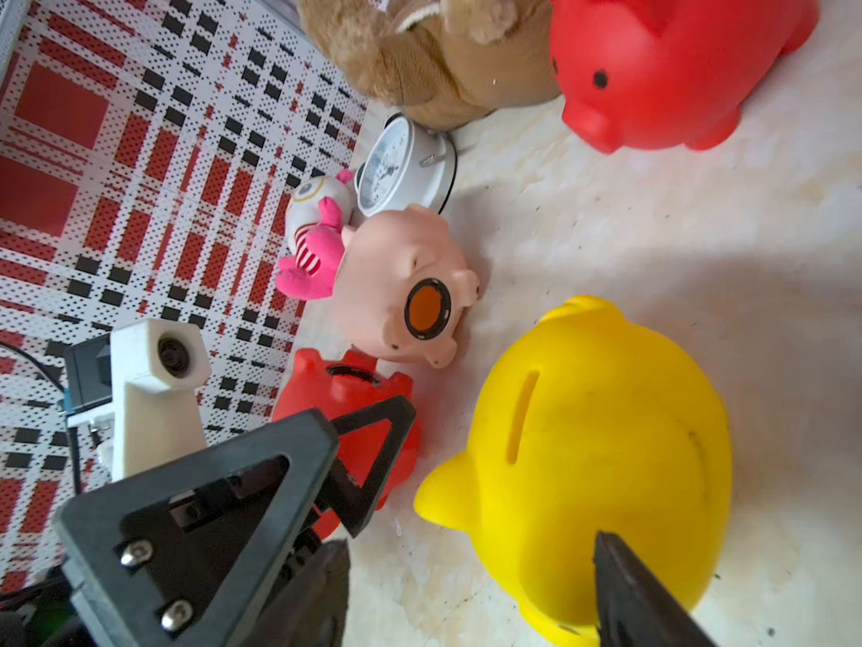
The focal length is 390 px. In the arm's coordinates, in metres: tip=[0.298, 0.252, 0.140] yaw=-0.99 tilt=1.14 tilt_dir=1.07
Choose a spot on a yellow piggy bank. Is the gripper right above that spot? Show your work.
Yellow piggy bank: pixel (598, 446)
Where the gripper would land: (525, 570)
Error right in the picture ≈ 0.021 m
Error up in the picture ≈ 0.029 m
Picture right, in the arm's axes = (cos(yaw), sin(yaw)) = (cos(-0.99), sin(-0.99)) = (0.549, -0.836)
Picture up, in the arm's axes = (-sin(yaw), cos(yaw)) = (0.836, 0.549)
Move = error right × picture right + error up × picture up = 0.021 × (0.549, -0.836) + 0.029 × (0.836, 0.549) = (0.036, -0.002) m
Goal = tip + move = (0.298, 0.252) + (0.036, -0.002) = (0.334, 0.250) m
Distance to move = √(0.036² + (-0.002)²) = 0.036 m
Lined up (within 0.02 m)? 0.036 ≥ 0.02, so no
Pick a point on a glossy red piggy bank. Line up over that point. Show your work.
Glossy red piggy bank: pixel (660, 67)
Where the gripper would land: (525, 570)
Error right in the picture ≈ 0.061 m
Error up in the picture ≈ 0.179 m
Picture right, in the arm's axes = (cos(yaw), sin(yaw)) = (cos(-0.99), sin(-0.99)) = (0.549, -0.836)
Picture up, in the arm's axes = (-sin(yaw), cos(yaw)) = (0.836, 0.549)
Move = error right × picture right + error up × picture up = 0.061 × (0.549, -0.836) + 0.179 × (0.836, 0.549) = (0.183, 0.047) m
Goal = tip + move = (0.298, 0.252) + (0.183, 0.047) = (0.481, 0.299) m
Distance to move = √(0.183² + 0.047²) = 0.189 m
Lined up to begin with (within 0.02 m)? 0.189 ≥ 0.02, so no
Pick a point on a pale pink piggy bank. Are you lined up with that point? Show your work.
Pale pink piggy bank: pixel (406, 285)
Where the gripper would land: (525, 570)
Error right in the picture ≈ -0.128 m
Error up in the picture ≈ 0.170 m
Picture right, in the arm's axes = (cos(yaw), sin(yaw)) = (cos(-0.99), sin(-0.99)) = (0.549, -0.836)
Picture up, in the arm's axes = (-sin(yaw), cos(yaw)) = (0.836, 0.549)
Move = error right × picture right + error up × picture up = -0.128 × (0.549, -0.836) + 0.170 × (0.836, 0.549) = (0.072, 0.200) m
Goal = tip + move = (0.298, 0.252) + (0.072, 0.200) = (0.370, 0.452) m
Distance to move = √(0.072² + 0.200²) = 0.213 m
Lined up (within 0.02 m)? 0.213 ≥ 0.02, so no
